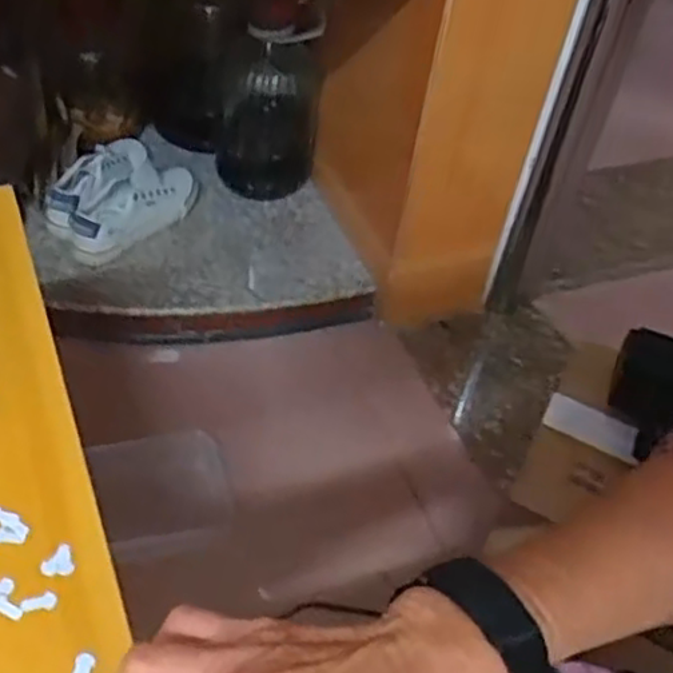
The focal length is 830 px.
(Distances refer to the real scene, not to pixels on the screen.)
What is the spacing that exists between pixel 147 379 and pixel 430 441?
444 mm

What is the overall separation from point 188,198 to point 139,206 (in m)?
0.088

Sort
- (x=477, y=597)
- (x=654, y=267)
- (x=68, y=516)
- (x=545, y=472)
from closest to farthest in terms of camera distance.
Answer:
(x=477, y=597), (x=68, y=516), (x=545, y=472), (x=654, y=267)

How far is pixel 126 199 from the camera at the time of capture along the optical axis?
4.073ft

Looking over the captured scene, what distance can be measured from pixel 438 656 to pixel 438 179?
0.923 m

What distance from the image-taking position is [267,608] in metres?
0.936

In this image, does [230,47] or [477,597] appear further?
[230,47]

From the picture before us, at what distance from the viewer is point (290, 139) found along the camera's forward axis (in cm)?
133.2

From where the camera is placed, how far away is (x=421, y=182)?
1.183 metres

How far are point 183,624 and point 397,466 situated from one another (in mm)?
812

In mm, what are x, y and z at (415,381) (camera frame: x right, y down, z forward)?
(117, 68, 1292)

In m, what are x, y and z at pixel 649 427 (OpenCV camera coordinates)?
(0.280, 0.082, 0.788)

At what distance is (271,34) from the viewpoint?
1.248 m

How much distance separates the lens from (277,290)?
1.223 m

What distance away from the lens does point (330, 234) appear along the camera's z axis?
1.342 meters

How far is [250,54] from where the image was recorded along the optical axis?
1286 millimetres

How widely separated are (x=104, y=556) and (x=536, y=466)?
1.446 ft

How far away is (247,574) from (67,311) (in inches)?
18.33

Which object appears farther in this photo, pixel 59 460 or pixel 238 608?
pixel 238 608

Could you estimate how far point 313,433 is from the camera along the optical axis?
1.263 m

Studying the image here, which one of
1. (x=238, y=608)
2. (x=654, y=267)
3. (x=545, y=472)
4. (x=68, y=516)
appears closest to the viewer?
(x=68, y=516)

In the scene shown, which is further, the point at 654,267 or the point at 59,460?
the point at 654,267

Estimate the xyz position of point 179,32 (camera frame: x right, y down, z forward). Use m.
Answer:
(-0.252, -0.484, 1.291)
